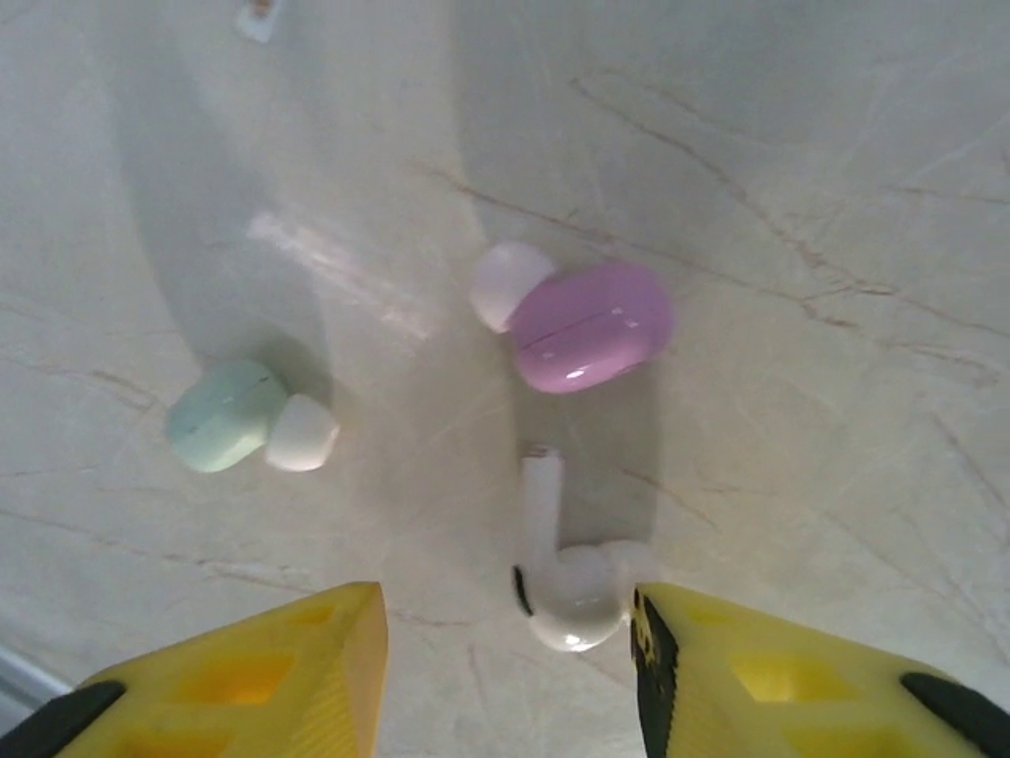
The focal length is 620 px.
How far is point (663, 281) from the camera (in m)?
0.085
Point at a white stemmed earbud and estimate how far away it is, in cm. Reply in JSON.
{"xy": [562, 577], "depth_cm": 10.1}
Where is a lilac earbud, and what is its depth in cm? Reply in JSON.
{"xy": [594, 326], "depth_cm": 7.7}
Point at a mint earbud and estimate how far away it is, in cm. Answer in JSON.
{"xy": [224, 416], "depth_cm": 9.6}
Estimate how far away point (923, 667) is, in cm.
6.6
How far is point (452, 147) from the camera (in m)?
0.085
